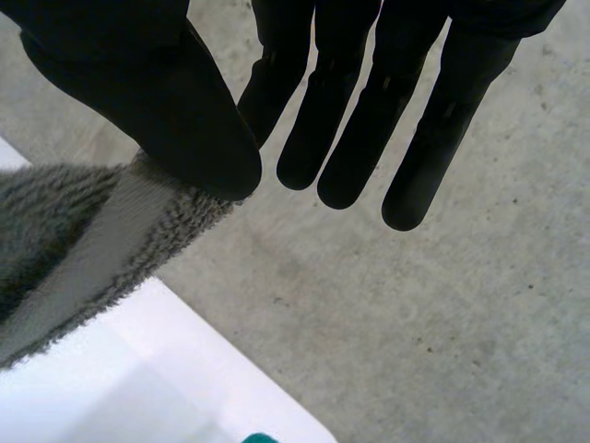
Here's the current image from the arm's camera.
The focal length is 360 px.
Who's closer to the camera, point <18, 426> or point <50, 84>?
point <18, 426>

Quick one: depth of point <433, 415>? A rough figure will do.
about 57 cm

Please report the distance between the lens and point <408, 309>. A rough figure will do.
about 57 cm

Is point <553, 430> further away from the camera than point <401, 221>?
yes

